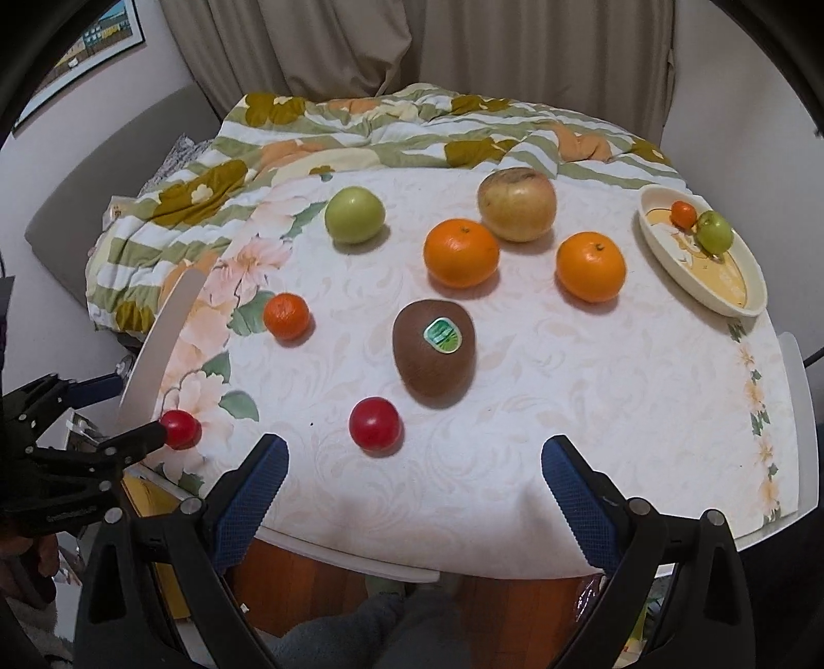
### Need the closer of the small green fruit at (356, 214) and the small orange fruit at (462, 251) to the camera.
the small orange fruit

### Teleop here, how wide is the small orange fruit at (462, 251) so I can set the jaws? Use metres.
0.056 metres

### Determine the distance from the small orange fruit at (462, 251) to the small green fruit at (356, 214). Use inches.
4.0 inches

